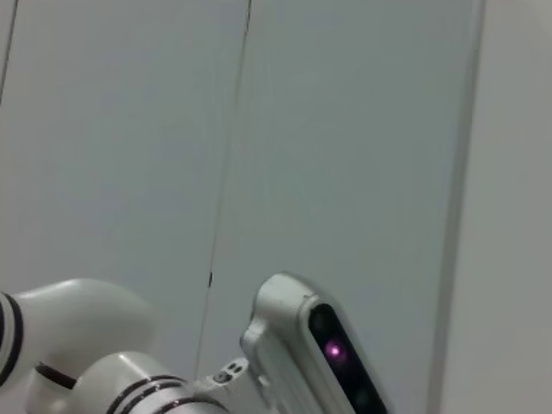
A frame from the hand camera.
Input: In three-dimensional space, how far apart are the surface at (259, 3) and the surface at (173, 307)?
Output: Roughly 0.53 meters
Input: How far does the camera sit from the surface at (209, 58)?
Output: Roughly 1.48 meters
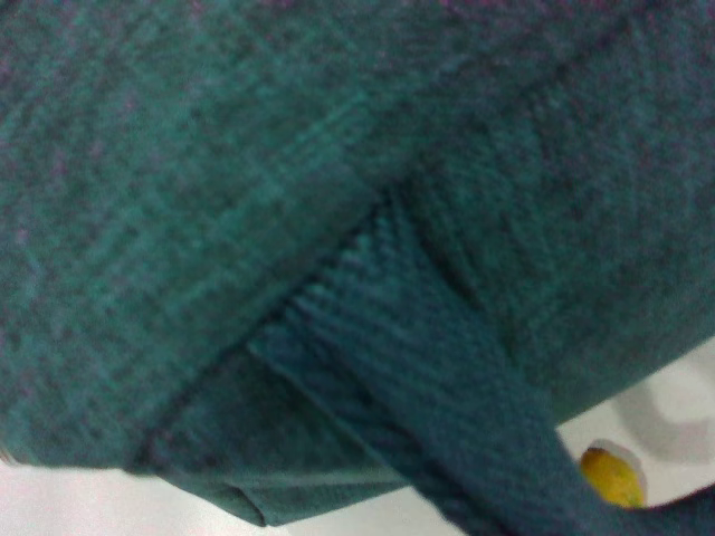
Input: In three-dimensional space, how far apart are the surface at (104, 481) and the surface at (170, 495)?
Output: Roughly 0.03 meters
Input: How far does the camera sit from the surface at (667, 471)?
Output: Roughly 0.22 meters
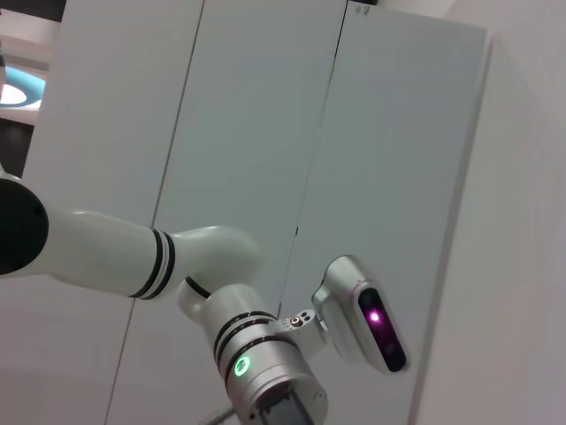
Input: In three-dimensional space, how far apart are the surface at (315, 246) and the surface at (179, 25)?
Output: Roughly 0.70 meters
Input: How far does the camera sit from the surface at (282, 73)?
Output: Roughly 1.44 meters
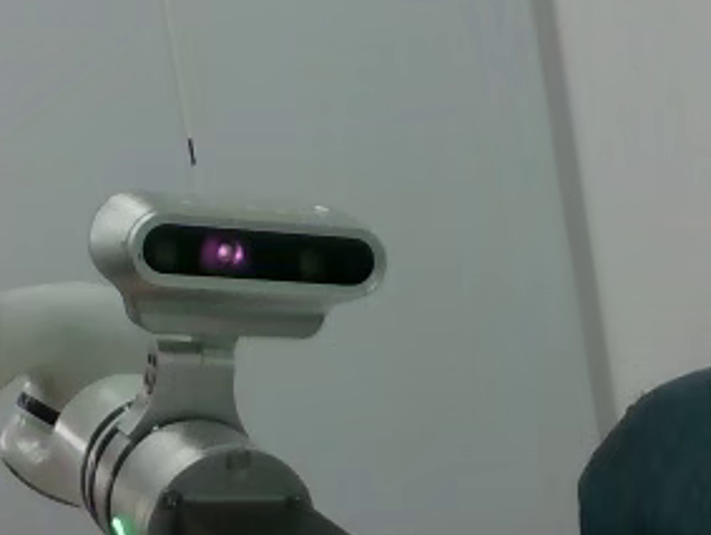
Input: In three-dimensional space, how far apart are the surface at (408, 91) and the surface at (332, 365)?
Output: Roughly 0.30 meters
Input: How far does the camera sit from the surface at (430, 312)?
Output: Roughly 1.62 meters
